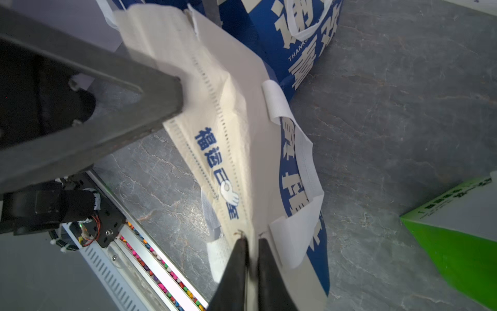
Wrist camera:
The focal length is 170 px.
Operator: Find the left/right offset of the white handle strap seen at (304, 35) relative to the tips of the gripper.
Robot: 7.2cm right.
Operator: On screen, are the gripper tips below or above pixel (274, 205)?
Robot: Below.
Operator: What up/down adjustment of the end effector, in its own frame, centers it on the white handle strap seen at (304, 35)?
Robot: 11.3cm up.
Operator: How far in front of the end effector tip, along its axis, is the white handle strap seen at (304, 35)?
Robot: 21.3cm.
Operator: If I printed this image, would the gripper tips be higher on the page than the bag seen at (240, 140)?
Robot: No.
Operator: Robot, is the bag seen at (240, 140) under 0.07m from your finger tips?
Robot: Yes.
